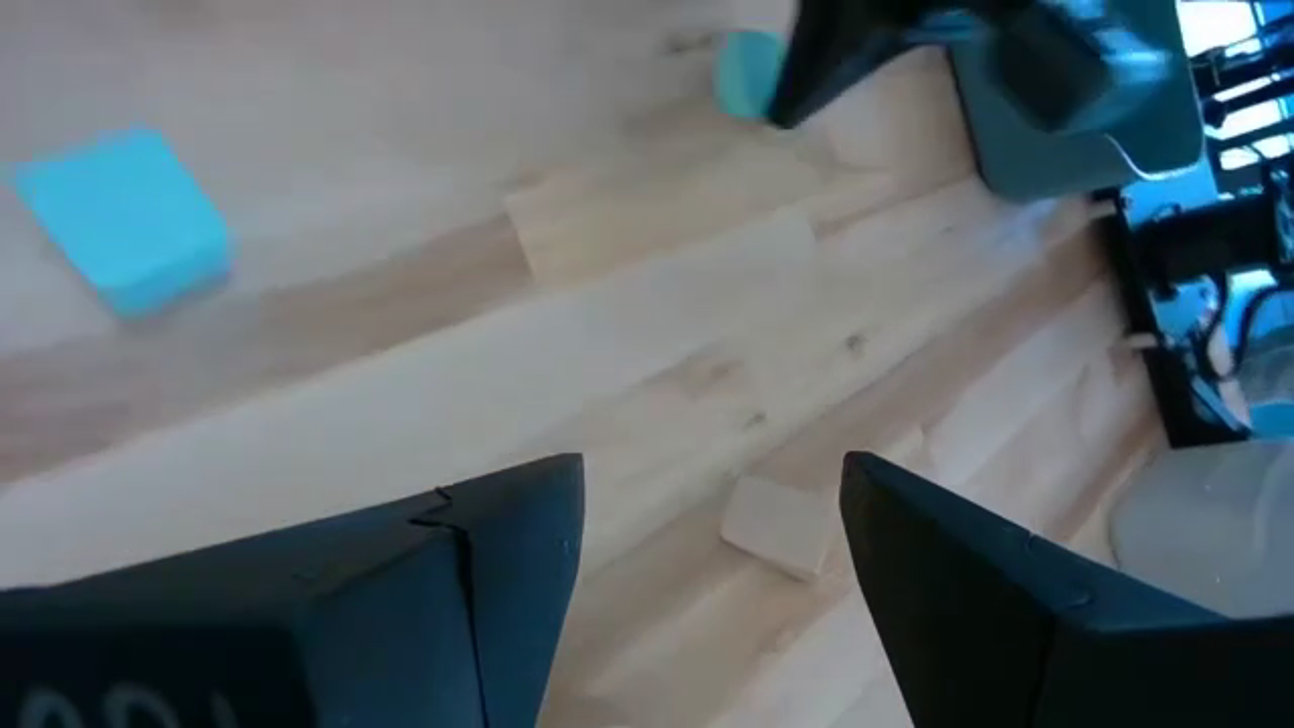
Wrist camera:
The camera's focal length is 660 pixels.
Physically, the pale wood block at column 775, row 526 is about 42 millimetres in length.
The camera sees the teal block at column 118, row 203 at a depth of 142 millimetres.
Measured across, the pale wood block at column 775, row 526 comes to 30 millimetres.
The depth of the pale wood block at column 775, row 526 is 261 millimetres.
